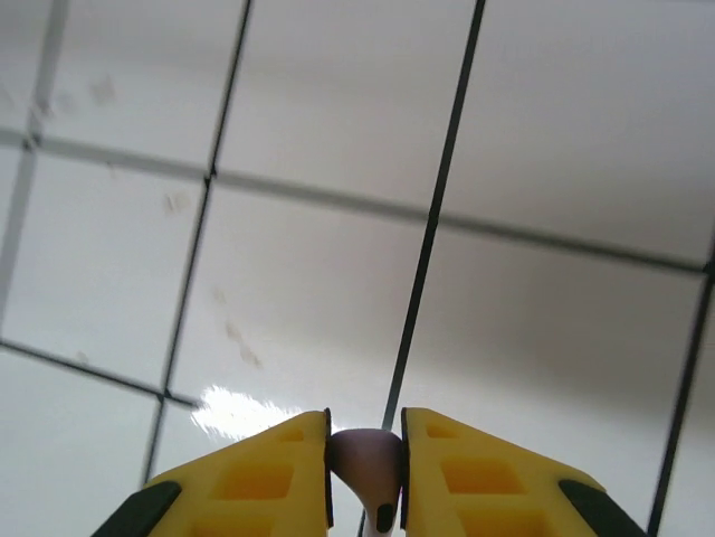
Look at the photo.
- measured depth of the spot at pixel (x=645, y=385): 15.7cm
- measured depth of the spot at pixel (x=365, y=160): 18.0cm
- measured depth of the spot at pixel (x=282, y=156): 18.8cm
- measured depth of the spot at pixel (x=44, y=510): 20.7cm
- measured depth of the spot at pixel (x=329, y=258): 18.2cm
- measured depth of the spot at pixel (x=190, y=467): 6.8cm
